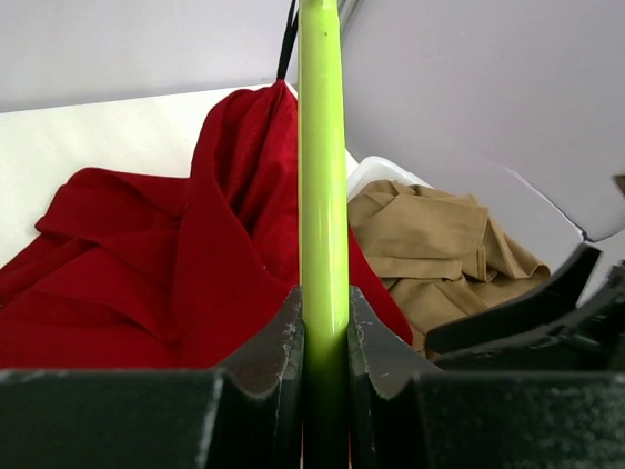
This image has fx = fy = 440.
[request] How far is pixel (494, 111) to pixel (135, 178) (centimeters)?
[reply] around 50.7 centimeters
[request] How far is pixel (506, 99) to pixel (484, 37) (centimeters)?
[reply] around 9.4 centimeters
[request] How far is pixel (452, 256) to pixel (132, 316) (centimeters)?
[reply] around 37.5 centimeters
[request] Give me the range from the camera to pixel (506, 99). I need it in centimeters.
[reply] around 62.1 centimeters
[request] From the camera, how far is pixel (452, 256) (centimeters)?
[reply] around 54.4 centimeters
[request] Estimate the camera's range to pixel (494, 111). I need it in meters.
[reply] around 0.639 meters
